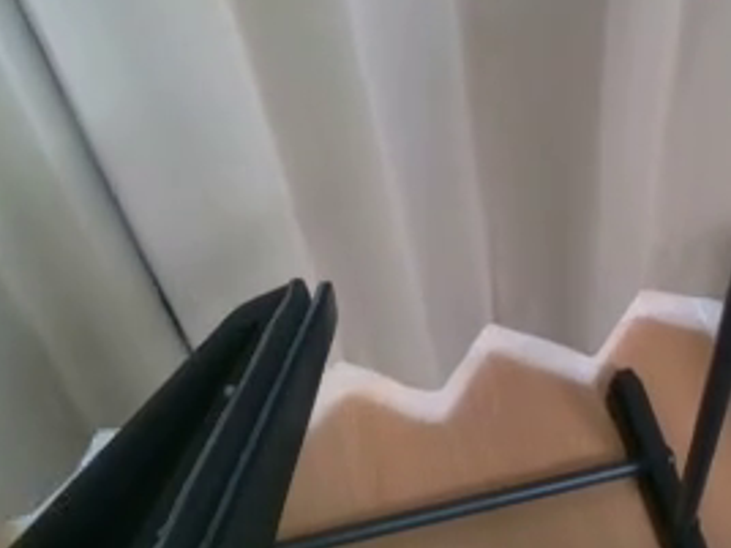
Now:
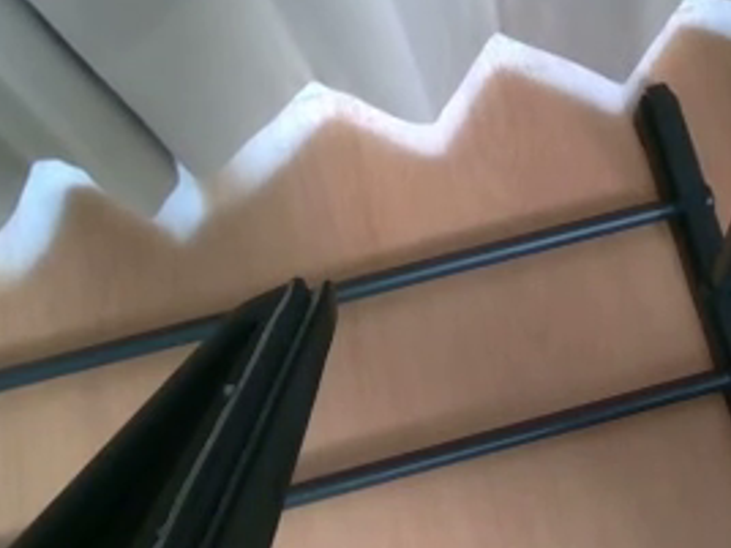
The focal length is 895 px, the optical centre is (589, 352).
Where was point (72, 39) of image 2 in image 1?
[167, 315]
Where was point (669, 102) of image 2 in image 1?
[633, 381]
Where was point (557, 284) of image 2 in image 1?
[540, 531]
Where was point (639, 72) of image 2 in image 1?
[606, 352]
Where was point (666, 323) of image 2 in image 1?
out of view
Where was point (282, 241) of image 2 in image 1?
[301, 494]
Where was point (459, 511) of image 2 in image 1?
out of view
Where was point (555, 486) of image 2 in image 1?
out of view
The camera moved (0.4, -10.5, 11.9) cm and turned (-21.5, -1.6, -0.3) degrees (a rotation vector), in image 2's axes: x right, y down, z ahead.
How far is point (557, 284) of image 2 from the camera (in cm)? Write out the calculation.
In image 1: (540, 531)
Lens distortion: small
With the camera's turn undone = (540, 531) rotated by (21.5, 1.6, 0.3) degrees = (565, 191)
Disparity in y = 191 − 284 = -93 px
Pixels from centre = 191 − 352 = -161 px
Depth = (focal length × move down − pixels from centre × move ahead) / disparity = (895 × (-10.5) − (-161) × 11.9) / (-93) = (-9397.5 − (-1915.9)) / (-93) = -7481.6 / (-93) = 80.4 cm
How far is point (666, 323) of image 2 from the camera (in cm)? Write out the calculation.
In image 1: out of view, so can't triangulate
Estimated depth ≈ 79.1 cm
